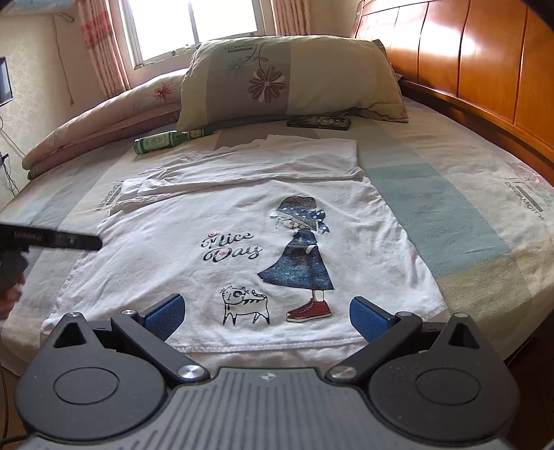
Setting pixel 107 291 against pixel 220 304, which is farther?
pixel 107 291

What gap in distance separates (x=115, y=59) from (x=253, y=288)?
2.79 meters

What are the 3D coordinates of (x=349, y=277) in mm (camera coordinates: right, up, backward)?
(80, -39, -245)

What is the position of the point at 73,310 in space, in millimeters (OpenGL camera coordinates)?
(-254, -94, -256)

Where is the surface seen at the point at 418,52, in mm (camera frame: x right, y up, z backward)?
(598, 741, -694)

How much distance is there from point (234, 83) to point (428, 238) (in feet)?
2.08

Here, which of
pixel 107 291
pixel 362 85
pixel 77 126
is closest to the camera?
pixel 107 291

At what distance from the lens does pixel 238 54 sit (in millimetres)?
620

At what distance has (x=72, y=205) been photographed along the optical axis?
0.51 metres

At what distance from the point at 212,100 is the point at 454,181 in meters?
0.64

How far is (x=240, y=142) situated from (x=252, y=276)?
0.42 meters

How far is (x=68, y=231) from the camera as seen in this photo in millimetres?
412

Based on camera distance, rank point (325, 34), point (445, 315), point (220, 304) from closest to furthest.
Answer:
point (445, 315)
point (220, 304)
point (325, 34)

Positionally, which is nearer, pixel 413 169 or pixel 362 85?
pixel 413 169

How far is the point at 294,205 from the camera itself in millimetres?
349

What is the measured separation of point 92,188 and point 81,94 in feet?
7.98

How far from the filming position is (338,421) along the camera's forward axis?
41mm

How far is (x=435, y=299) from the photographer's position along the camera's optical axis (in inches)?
7.67

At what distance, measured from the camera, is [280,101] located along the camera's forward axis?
2.084 ft

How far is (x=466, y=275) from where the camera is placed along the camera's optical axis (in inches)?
8.33

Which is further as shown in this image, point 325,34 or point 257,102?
point 325,34

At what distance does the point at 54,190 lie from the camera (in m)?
0.66

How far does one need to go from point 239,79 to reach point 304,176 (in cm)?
43.8
